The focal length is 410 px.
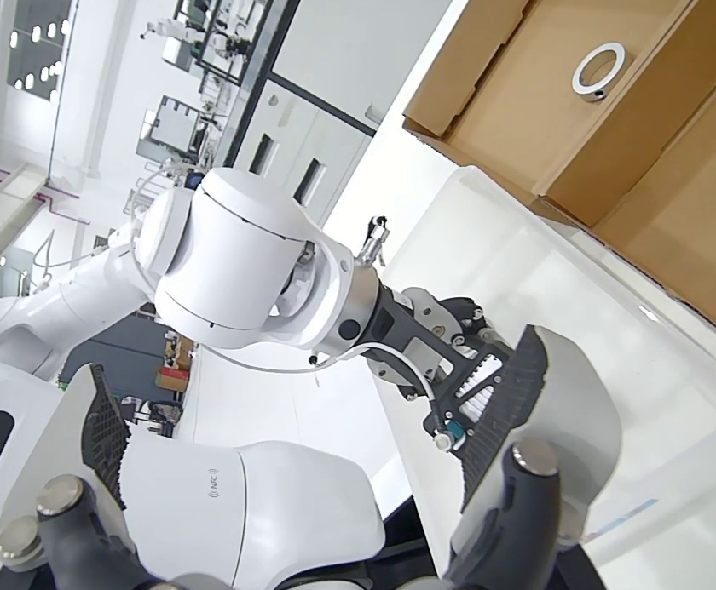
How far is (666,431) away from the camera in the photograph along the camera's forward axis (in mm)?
266

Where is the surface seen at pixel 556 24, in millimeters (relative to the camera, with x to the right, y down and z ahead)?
(221, -305, 494)

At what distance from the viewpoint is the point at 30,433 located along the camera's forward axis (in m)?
0.36

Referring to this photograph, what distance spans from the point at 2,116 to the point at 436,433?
7518mm

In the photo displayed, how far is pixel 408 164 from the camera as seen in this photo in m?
0.69

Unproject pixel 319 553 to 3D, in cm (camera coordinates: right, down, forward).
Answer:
(-4.7, 29.9, 43.9)

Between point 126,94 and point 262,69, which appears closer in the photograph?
point 262,69

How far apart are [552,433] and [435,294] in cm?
40.0

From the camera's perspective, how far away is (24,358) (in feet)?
1.44

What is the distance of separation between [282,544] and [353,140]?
92.0 centimetres

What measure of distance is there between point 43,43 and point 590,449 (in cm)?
742.8

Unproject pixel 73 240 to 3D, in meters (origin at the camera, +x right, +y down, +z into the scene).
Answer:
(-4.264, -0.829, 5.794)

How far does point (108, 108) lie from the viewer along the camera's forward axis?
553.4cm

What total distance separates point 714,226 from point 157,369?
4.63 m

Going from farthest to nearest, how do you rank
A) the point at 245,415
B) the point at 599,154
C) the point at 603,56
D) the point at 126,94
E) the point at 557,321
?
the point at 126,94 → the point at 245,415 → the point at 603,56 → the point at 557,321 → the point at 599,154

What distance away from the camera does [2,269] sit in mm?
5276

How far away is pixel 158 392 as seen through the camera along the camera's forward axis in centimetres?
406.3

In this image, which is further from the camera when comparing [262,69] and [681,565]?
[262,69]

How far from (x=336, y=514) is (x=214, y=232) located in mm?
394

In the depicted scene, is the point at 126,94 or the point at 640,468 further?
the point at 126,94

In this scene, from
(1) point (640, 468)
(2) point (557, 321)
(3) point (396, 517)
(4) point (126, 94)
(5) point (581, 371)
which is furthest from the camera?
(4) point (126, 94)

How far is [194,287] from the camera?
0.24 meters

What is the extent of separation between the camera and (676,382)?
27.3 cm
